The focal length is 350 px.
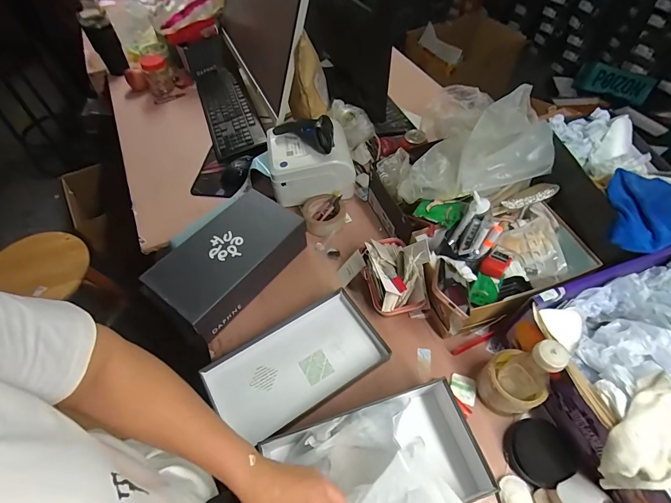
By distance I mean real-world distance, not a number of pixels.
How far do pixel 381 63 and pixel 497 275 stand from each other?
613mm

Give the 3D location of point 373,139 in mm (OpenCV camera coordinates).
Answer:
(106, -311, 974)

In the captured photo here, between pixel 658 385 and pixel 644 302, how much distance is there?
7.21 inches

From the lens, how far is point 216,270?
66.9cm

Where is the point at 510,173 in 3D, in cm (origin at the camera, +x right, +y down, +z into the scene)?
(33.2, -14.8, 66.7)

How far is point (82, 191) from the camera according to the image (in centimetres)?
129.9

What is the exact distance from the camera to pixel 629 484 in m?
0.425

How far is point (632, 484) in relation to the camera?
42.3cm

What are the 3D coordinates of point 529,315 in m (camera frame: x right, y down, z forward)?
(0.313, 0.103, 0.565)

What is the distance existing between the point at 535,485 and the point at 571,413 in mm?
119

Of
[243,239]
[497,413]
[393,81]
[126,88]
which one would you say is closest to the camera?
[497,413]

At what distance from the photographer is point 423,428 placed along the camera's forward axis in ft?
1.926

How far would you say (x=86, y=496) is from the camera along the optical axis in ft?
0.697

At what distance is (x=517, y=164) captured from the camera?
658 mm

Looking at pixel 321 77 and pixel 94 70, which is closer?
pixel 321 77

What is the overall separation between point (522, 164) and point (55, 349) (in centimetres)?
73.2

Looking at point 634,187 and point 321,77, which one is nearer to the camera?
point 634,187

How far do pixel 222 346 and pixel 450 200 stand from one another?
53.5cm

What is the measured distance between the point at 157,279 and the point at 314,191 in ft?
1.274

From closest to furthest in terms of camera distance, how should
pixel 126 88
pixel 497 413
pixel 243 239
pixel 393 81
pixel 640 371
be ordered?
pixel 640 371, pixel 497 413, pixel 243 239, pixel 393 81, pixel 126 88

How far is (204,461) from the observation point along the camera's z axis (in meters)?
0.368

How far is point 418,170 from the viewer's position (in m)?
0.743

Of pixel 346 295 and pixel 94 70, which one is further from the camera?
pixel 94 70
